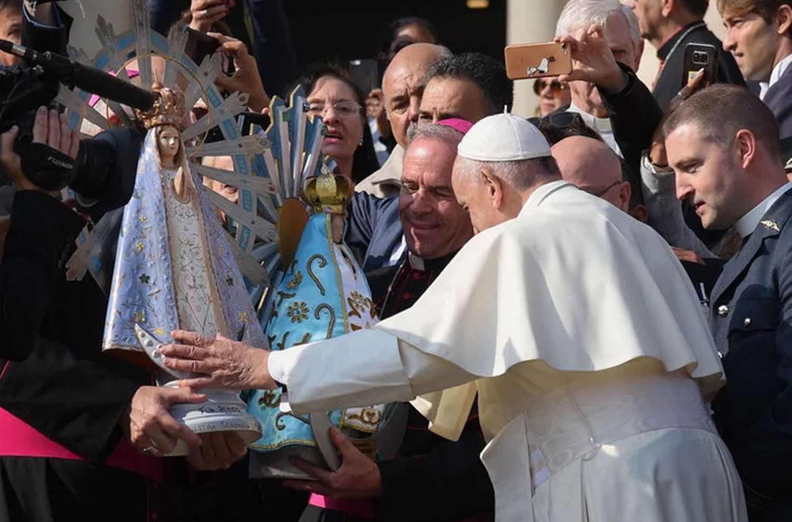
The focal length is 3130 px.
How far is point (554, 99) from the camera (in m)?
14.63
